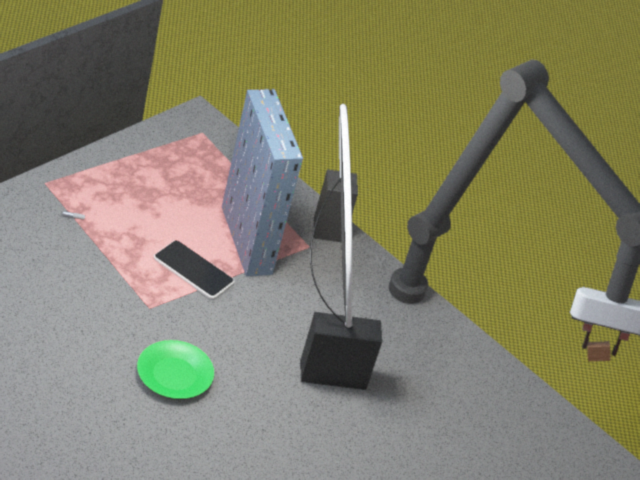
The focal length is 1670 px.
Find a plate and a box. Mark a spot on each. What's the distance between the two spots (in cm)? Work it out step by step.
Plate: at (175, 369), depth ≈ 310.2 cm
Box: at (261, 182), depth ≈ 319.6 cm
Offset across the image ≈ 38.5 cm
Depth offset = 319.6 - 310.2 = 9.4 cm
Straight-line distance = √(offset across the image² + depth offset²) = √(38.5² + 9.4²) = 39.6 cm
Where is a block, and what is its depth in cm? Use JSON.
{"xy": [598, 351], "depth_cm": 303.5}
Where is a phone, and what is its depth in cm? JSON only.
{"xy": [194, 269], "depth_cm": 329.6}
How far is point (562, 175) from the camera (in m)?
5.103
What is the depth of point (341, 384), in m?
3.153
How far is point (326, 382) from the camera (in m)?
3.148
